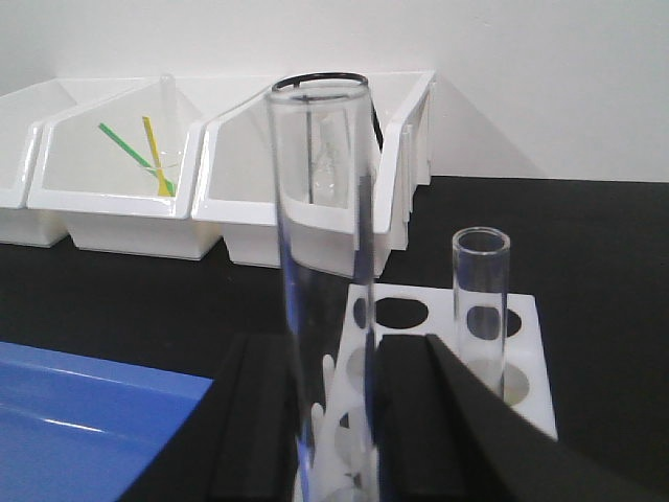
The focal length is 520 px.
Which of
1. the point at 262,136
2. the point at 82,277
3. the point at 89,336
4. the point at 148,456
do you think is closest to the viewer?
the point at 148,456

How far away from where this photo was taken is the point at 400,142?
1.177 ft

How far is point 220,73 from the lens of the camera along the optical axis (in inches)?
22.84

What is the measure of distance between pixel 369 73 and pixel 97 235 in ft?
0.999

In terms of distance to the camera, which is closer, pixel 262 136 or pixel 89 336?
pixel 89 336

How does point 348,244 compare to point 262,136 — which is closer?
point 348,244

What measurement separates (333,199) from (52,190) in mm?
409

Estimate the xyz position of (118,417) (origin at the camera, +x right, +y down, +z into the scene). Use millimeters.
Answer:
(-110, 94, 268)

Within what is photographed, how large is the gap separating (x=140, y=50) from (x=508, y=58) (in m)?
0.402

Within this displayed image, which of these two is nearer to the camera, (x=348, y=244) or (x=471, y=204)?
(x=348, y=244)

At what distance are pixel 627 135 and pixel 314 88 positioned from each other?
48.8cm

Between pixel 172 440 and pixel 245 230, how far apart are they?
1.067ft

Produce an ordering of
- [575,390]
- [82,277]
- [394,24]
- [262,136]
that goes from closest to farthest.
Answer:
[575,390], [82,277], [262,136], [394,24]

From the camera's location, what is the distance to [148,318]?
37.2 centimetres

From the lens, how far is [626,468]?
0.784ft

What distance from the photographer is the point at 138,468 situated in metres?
0.256

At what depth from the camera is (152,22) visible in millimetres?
574

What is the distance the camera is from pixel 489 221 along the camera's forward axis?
1.506 feet

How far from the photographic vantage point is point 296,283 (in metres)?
0.096

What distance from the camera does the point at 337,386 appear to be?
102 millimetres

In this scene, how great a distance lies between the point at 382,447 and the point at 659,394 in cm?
25.5

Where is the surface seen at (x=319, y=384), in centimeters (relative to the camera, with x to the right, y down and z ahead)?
(-0.2, 2.9, 9.9)

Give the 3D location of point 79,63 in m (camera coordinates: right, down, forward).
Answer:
(-0.303, -0.208, 0.626)
